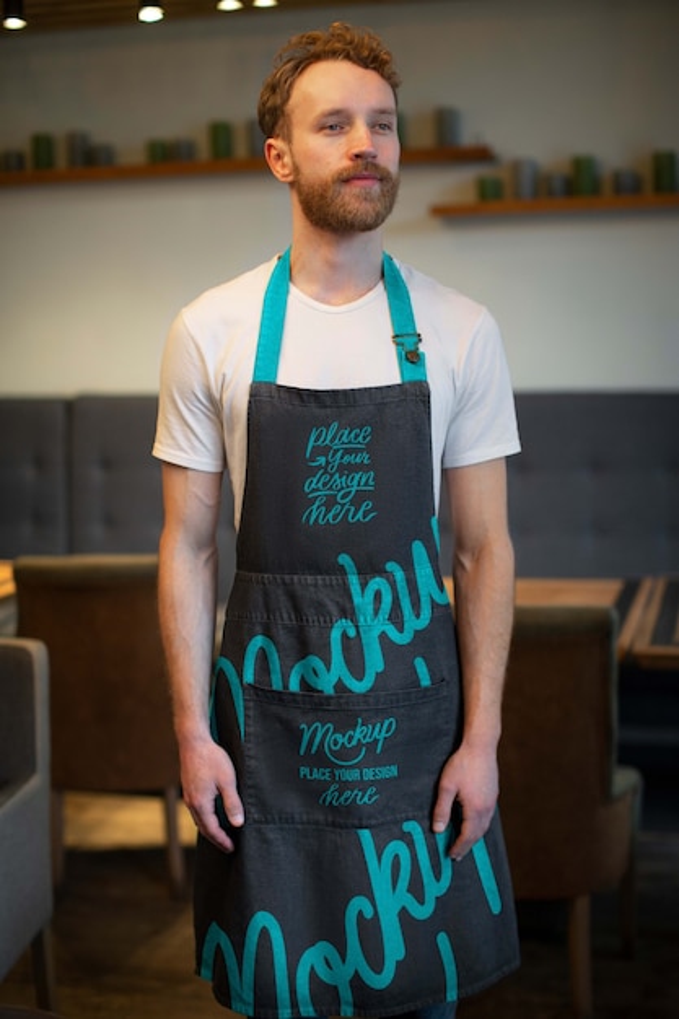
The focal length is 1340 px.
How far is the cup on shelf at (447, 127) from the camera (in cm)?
453.5
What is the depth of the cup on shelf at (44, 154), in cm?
494.1
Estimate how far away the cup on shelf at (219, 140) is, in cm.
476.6
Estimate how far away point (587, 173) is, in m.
4.449
